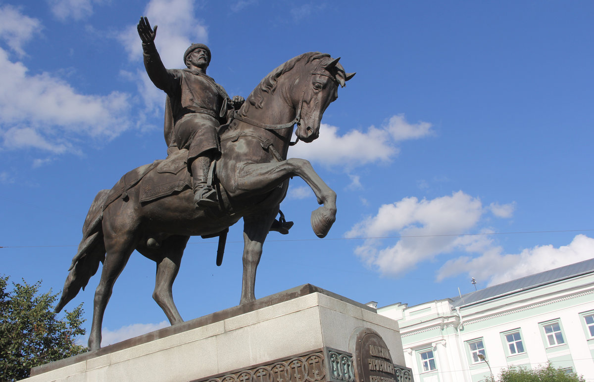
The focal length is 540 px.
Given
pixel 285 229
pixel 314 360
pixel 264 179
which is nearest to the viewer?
pixel 314 360

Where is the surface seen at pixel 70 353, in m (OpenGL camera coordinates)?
(-9.45, -6.78, -22.44)

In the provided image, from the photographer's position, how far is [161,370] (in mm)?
5574

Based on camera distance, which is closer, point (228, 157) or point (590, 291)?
point (228, 157)

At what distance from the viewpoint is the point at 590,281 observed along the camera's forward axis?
29.7 metres

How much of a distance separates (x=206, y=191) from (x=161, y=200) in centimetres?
94

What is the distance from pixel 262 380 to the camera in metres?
4.83

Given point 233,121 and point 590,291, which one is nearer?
point 233,121

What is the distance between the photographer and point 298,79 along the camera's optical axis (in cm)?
638

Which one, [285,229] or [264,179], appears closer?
[264,179]

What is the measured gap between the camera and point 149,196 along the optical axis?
21.9 feet

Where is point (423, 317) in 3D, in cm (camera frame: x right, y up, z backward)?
(825, -823, -3506)

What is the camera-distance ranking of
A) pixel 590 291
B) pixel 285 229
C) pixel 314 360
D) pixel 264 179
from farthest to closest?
pixel 590 291 → pixel 285 229 → pixel 264 179 → pixel 314 360

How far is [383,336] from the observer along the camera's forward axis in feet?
18.4

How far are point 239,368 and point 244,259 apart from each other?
1481mm

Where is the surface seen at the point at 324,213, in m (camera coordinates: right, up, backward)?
(0.27, -0.22, -5.17)

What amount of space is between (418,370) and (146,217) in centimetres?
3112

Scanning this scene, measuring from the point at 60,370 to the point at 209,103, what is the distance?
382 centimetres

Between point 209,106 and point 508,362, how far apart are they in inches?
1180

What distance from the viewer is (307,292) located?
5031 mm

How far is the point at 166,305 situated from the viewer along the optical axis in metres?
7.07

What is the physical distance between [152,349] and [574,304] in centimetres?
3025

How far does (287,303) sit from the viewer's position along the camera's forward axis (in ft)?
16.4
